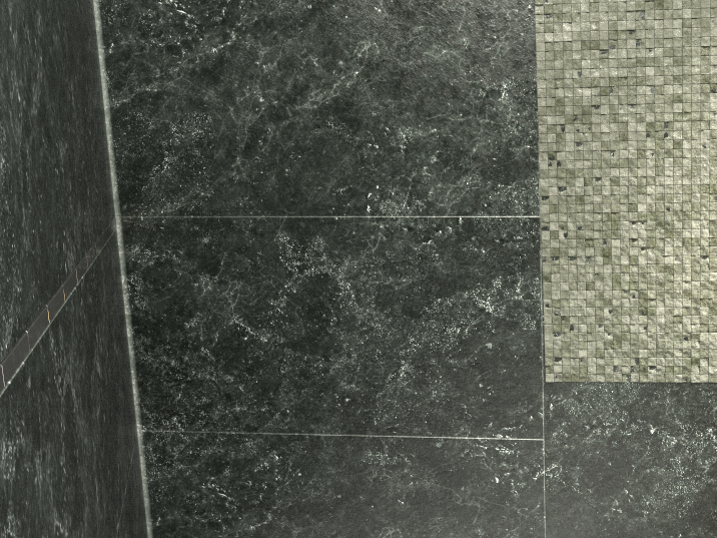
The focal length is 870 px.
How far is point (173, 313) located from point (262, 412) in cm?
33

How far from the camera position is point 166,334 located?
2.34 metres

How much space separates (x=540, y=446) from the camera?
82.9 inches

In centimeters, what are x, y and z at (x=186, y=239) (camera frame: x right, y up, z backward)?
(-41, 7, -227)

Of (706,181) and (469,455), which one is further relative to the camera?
(469,455)

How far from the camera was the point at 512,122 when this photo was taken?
1.98m

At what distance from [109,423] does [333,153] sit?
76cm

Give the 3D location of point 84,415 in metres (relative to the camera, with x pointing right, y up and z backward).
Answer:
(-0.43, -0.24, -1.55)

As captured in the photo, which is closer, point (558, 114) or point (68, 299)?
point (68, 299)

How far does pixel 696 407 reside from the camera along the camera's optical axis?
1971mm

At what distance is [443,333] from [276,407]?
0.47 m

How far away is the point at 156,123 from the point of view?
2.24 meters

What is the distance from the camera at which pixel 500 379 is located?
2.10 meters

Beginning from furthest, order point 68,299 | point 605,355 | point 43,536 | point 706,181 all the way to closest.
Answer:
1. point 605,355
2. point 706,181
3. point 68,299
4. point 43,536

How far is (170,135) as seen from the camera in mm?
2235

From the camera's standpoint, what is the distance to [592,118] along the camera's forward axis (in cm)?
192

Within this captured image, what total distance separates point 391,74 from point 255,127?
35 cm

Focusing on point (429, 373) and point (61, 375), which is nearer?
point (61, 375)

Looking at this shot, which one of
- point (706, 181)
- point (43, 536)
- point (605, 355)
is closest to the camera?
point (43, 536)

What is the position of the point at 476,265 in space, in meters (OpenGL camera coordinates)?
(0.28, 0.01, -2.07)

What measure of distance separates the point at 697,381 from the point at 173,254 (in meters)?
1.31

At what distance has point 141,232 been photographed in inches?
90.7

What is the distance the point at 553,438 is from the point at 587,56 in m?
0.91
